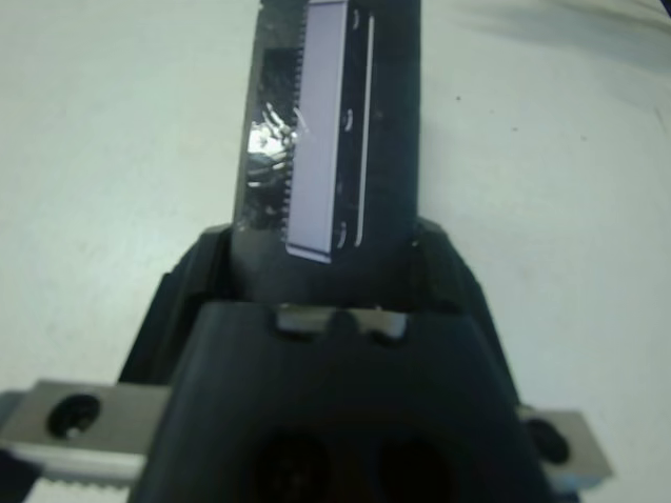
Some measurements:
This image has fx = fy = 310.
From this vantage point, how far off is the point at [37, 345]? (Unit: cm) 9.0 cm
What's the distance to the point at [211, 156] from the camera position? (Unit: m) 0.128 m
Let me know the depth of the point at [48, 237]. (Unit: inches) 4.1 in
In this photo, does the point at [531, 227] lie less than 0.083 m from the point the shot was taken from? No
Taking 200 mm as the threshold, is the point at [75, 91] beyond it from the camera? No
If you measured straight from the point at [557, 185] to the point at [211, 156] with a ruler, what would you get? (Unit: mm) 151 mm
